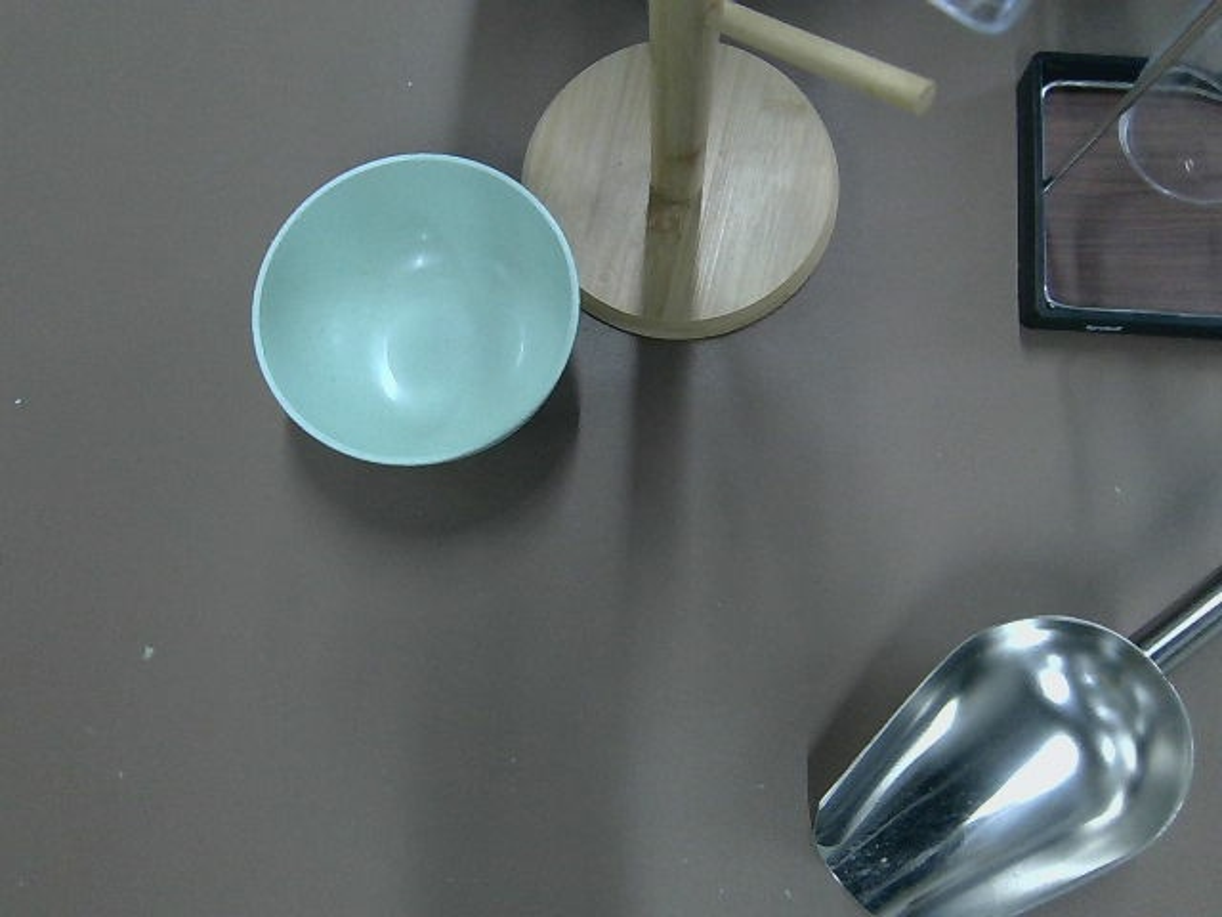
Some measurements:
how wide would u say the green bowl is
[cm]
13.5
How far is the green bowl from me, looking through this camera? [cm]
41.1
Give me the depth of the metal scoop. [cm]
34.5
